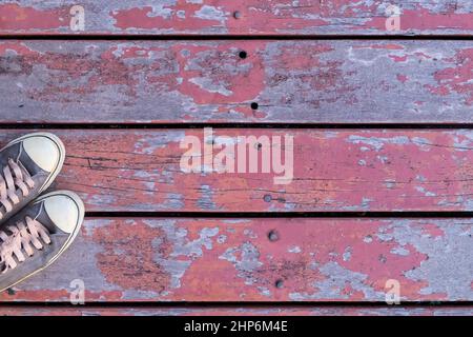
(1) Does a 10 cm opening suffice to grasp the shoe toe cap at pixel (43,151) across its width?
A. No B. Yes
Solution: B. Yes
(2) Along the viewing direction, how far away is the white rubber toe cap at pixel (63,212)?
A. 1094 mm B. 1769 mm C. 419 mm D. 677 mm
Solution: A. 1094 mm
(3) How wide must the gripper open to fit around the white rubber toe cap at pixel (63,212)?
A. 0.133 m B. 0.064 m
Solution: B. 0.064 m
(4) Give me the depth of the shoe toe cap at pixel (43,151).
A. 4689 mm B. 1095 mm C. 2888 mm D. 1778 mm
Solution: B. 1095 mm
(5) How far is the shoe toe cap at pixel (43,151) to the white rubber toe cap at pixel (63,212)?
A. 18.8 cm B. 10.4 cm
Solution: B. 10.4 cm
